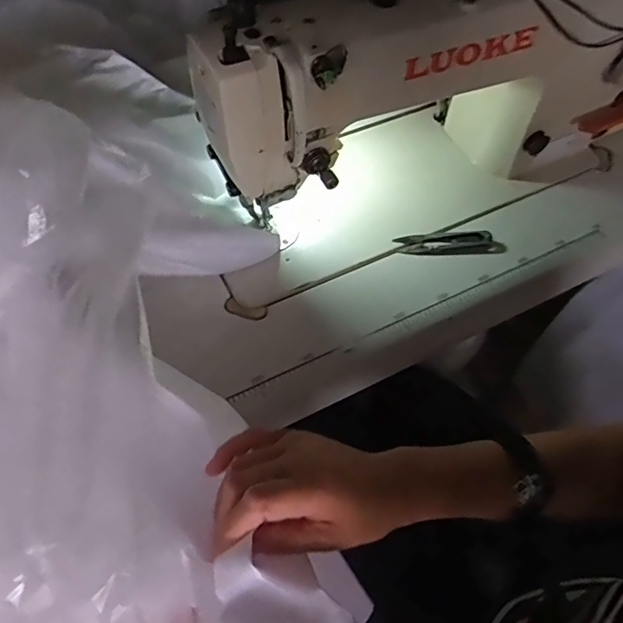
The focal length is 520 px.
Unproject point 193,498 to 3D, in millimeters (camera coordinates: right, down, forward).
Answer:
(-76, 120, 336)

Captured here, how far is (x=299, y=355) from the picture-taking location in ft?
2.003

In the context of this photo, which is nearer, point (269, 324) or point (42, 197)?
point (42, 197)

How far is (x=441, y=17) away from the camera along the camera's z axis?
0.402m

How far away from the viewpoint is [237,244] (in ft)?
1.693

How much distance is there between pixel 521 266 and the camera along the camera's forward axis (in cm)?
56.2

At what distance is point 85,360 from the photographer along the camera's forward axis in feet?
1.099

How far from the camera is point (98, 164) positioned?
408 mm

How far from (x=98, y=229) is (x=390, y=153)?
1.455 feet

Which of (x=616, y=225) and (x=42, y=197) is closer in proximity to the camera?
(x=42, y=197)

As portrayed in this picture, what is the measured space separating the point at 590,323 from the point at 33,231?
2.391 ft

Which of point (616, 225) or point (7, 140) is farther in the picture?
point (616, 225)

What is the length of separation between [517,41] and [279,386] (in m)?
0.369

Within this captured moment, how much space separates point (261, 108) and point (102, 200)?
0.135 meters

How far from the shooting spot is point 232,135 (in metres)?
0.395

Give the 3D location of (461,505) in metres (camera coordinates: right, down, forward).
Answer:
(0.110, 0.143, 0.385)

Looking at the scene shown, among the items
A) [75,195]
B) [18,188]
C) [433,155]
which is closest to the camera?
[18,188]

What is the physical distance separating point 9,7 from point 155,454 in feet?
3.835

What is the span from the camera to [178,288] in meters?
0.582

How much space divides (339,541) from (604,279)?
2.044 ft

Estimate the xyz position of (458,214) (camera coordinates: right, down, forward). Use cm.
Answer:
(20.0, -13.3, 71.5)

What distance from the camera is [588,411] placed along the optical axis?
0.837 metres

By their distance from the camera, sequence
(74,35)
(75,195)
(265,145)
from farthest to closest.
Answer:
(74,35)
(265,145)
(75,195)
